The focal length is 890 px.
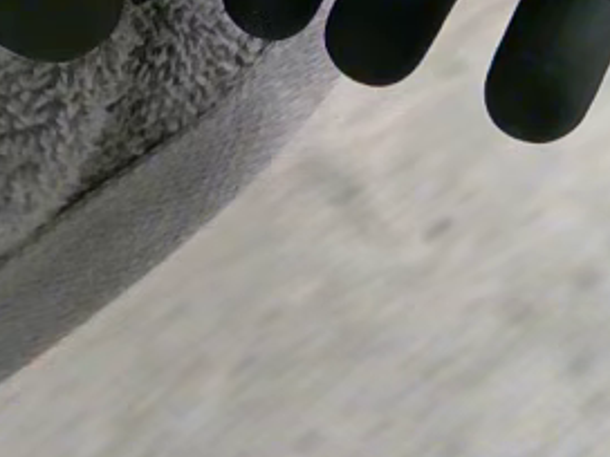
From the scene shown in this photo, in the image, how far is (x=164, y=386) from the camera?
49.9 cm

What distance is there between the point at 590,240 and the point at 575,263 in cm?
1.9

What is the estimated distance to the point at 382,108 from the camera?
55.1 cm

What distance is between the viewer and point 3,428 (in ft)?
1.551

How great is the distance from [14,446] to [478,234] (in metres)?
0.296

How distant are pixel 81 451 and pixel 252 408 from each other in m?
0.095

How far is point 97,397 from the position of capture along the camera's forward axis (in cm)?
48.9

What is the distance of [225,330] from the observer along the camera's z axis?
1.679 ft

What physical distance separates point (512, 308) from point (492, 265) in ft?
0.094

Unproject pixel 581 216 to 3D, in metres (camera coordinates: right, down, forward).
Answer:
(0.178, -0.009, 0.583)

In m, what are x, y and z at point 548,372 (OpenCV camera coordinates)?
(0.149, 0.087, 0.565)

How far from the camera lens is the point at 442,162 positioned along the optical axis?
55.9 centimetres

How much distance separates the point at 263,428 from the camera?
51.3cm

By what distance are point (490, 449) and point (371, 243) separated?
0.140m

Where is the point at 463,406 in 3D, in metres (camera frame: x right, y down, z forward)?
(0.093, 0.104, 0.547)

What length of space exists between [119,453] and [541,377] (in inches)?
10.11

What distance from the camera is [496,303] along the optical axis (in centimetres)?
56.0

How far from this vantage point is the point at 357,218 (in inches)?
21.26
